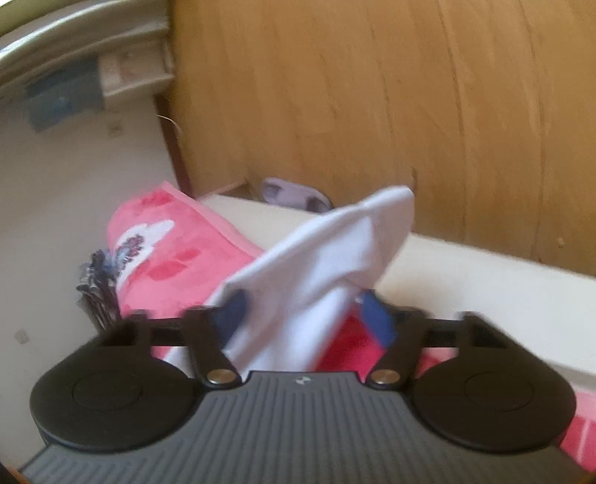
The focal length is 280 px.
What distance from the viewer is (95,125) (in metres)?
1.040

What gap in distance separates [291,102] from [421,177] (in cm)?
36.1

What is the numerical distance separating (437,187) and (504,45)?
0.282m

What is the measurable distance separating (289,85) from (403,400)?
2.224ft

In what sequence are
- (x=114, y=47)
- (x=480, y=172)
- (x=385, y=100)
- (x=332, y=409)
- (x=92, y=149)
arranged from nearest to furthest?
(x=332, y=409)
(x=480, y=172)
(x=385, y=100)
(x=114, y=47)
(x=92, y=149)

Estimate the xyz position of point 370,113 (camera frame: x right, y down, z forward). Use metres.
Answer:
(0.127, -0.231, 0.486)

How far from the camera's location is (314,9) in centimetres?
44.2

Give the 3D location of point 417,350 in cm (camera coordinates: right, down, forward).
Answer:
(3.2, 3.3, 6.8)

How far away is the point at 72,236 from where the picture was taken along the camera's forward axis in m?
1.094

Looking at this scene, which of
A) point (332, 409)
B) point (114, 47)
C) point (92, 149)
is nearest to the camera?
point (332, 409)

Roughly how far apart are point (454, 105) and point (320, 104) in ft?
0.979

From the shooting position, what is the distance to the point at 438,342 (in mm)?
77

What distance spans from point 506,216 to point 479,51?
266 millimetres

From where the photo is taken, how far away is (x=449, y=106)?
368 millimetres

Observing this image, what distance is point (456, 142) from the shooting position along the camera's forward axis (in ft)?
1.271

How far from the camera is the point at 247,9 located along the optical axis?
564 mm

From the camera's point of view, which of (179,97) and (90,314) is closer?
(90,314)

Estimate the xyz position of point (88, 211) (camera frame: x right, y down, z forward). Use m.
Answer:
(-1.121, -0.121, 1.134)

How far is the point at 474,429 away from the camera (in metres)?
0.037

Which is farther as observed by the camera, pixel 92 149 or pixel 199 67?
pixel 92 149

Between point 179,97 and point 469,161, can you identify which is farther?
point 179,97

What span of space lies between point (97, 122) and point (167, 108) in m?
0.401

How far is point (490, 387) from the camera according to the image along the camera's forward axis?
0.047m
